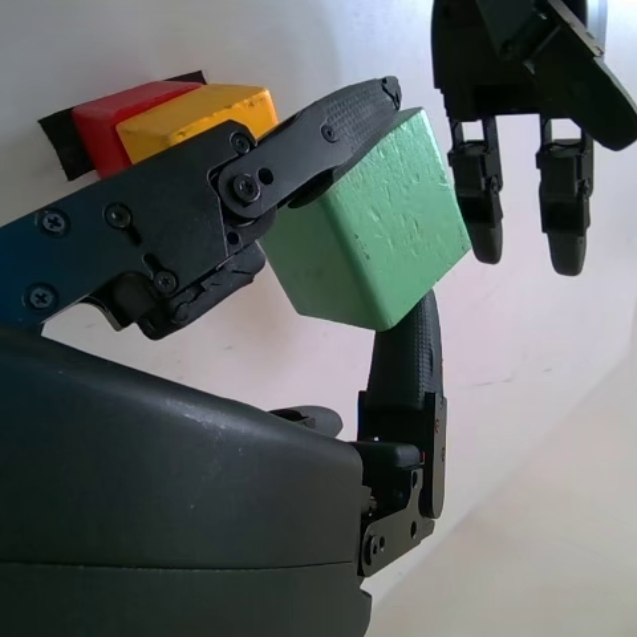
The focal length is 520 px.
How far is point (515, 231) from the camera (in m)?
0.52
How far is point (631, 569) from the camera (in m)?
0.70
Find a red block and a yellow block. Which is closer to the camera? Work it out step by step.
Red block: at (97, 118), depth ≈ 21.9 cm
Yellow block: at (153, 132), depth ≈ 18.6 cm
Compare the depths: 18.6 < 21.9
Answer: yellow block
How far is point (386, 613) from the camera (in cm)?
65.3
